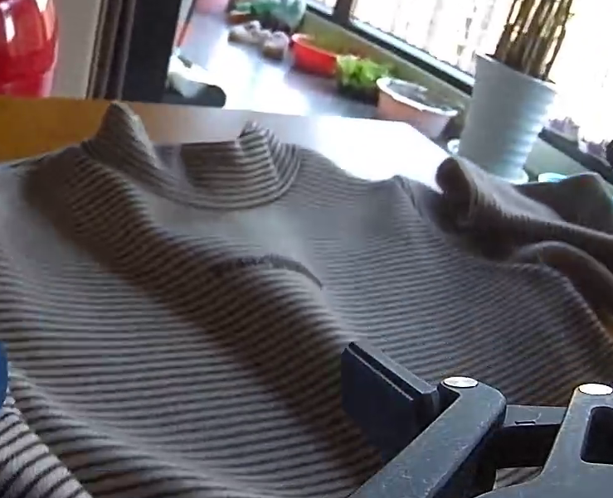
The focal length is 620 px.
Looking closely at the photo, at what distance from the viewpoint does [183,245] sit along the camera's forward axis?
231 millimetres

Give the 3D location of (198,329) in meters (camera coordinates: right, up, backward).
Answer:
(-0.037, -0.028, -0.214)

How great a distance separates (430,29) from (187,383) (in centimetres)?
280.4

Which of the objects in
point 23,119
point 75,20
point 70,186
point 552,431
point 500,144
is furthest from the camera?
point 500,144

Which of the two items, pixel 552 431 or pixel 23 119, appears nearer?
pixel 552 431

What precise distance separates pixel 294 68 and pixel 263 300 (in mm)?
2713

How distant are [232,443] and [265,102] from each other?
2.157 m

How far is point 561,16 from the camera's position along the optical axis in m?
1.847

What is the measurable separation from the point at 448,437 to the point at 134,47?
57.58 inches

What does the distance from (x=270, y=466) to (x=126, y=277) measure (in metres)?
0.092

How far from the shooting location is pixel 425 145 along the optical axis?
0.502m

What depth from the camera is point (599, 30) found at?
194.4cm

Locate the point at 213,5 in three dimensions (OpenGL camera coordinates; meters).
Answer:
(-0.507, 1.420, -3.411)

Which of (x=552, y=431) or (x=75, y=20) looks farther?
(x=75, y=20)

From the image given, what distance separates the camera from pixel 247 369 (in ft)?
0.675

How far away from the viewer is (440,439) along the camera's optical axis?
8.9cm

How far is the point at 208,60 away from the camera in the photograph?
2.535 m

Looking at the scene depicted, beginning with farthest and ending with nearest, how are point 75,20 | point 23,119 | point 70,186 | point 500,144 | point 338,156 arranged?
point 500,144, point 75,20, point 338,156, point 23,119, point 70,186

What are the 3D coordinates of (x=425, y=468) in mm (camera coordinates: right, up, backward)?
(17, -30, -80)

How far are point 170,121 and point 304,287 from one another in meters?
0.211

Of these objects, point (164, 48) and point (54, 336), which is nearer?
point (54, 336)

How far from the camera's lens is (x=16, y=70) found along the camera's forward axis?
1.779 feet

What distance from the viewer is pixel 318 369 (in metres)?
0.208
